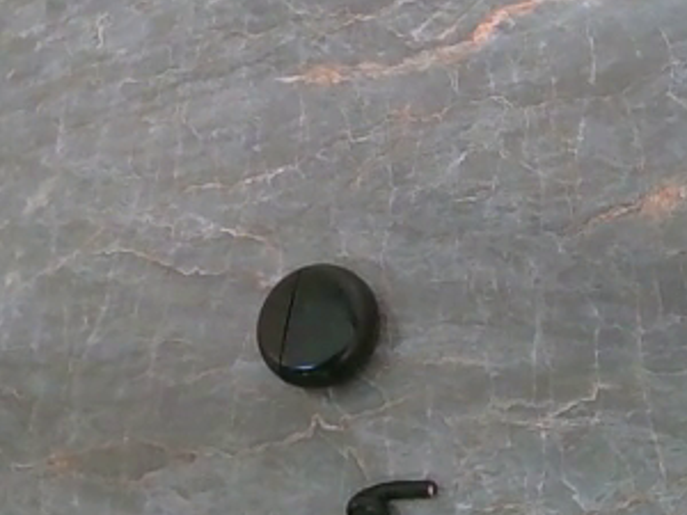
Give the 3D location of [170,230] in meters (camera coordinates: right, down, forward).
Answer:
(-0.080, -0.013, 0.415)

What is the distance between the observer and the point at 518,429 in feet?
1.023

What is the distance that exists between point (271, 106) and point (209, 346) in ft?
0.387

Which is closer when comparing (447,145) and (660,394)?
(660,394)

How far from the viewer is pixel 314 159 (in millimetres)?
396

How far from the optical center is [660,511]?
28.3cm

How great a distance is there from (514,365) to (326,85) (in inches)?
6.41

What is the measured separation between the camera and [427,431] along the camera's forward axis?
32.5 cm

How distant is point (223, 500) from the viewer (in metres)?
0.348

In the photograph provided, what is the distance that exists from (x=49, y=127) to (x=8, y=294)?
97 millimetres

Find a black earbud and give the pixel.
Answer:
(376, 511)

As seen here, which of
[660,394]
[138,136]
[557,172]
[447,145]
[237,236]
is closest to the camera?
[660,394]

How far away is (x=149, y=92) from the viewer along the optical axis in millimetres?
458

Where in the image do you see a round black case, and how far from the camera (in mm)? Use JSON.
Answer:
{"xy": [321, 326], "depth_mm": 337}

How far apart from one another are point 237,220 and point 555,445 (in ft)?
0.567

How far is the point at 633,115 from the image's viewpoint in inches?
13.46

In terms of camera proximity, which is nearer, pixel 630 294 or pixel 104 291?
pixel 630 294

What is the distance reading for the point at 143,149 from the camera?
44.3cm

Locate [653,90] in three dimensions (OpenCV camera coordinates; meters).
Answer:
(0.118, -0.064, 0.342)
